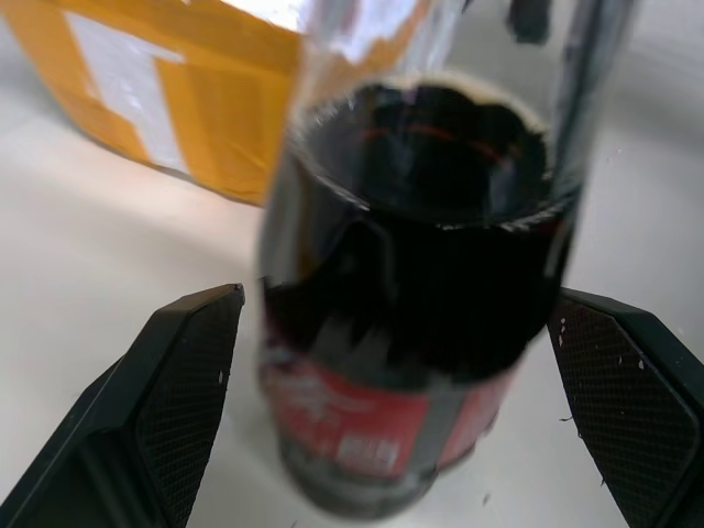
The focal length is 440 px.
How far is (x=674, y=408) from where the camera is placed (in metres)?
0.06

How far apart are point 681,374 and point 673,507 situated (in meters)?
0.02

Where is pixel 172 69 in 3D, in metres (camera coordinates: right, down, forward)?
(-0.068, -0.074, 0.162)

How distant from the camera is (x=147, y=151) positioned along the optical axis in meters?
0.21

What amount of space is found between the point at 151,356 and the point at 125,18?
144mm

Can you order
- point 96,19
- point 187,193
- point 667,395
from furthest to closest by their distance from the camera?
1. point 187,193
2. point 96,19
3. point 667,395

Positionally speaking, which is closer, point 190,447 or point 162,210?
point 190,447

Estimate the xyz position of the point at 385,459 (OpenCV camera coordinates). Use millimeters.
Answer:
(6, 37, 82)

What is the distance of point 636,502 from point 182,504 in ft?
0.23

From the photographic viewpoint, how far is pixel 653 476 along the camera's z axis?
0.06 meters

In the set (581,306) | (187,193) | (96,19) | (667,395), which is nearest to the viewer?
(667,395)

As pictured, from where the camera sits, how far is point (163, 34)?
0.15 m

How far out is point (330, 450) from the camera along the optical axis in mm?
83

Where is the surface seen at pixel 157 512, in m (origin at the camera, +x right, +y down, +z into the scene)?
(-0.028, 0.036, 0.062)

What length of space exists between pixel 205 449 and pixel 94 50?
0.558ft

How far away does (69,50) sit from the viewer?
0.577 ft

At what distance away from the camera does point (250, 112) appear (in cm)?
16.5

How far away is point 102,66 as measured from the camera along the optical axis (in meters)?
0.18

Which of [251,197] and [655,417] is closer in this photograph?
[655,417]

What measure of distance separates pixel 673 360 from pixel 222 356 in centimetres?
7.8

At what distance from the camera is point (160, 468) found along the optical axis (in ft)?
0.20

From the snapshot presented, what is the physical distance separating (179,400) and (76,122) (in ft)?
0.69
